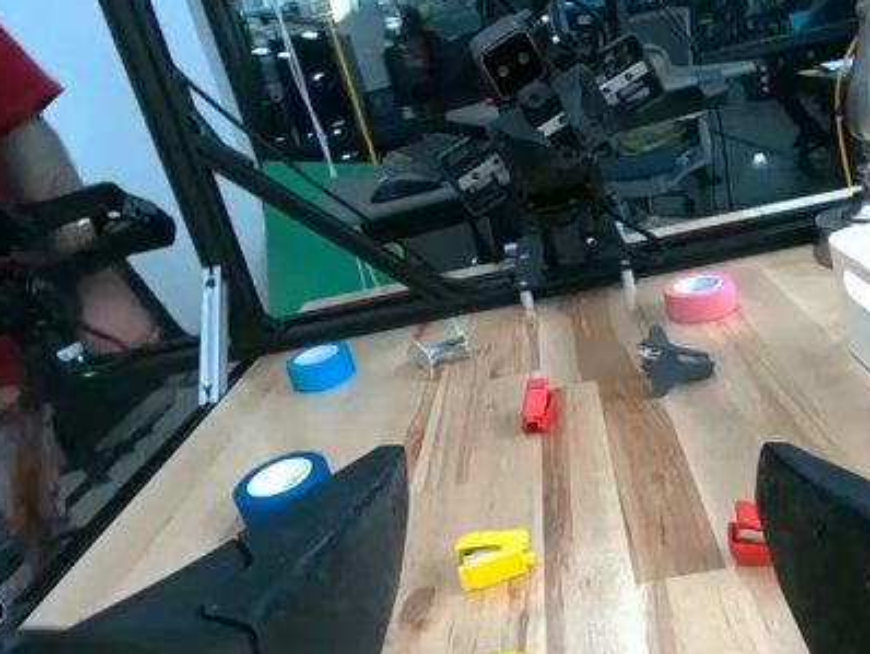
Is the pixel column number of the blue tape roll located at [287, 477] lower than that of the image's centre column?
yes
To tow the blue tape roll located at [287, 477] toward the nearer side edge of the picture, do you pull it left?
yes
